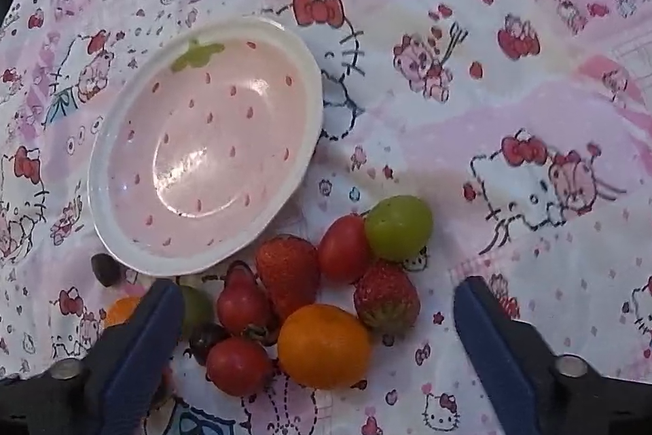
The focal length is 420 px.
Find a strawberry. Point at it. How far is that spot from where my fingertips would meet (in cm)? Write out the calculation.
Where the fingertips would meet: at (322, 288), depth ~ 12.9 cm
Strawberry: at (386, 298), depth ~ 18.0 cm
Ahead = object depth - fingertip depth = 18.0 - 12.9 = 5.1 cm
Right of the fingertips ~ 2.9 cm
Down from the fingertips ~ 2.0 cm
Total distance = sqrt(ahead**2 + right**2 + down**2) = sqrt(5.1**2 + 2.9**2 + 2.0**2) = 6.2 cm
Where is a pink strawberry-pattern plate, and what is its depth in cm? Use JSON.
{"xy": [205, 145], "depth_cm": 30.4}
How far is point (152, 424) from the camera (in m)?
0.198
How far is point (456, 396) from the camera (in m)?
0.158
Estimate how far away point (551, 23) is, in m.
0.212
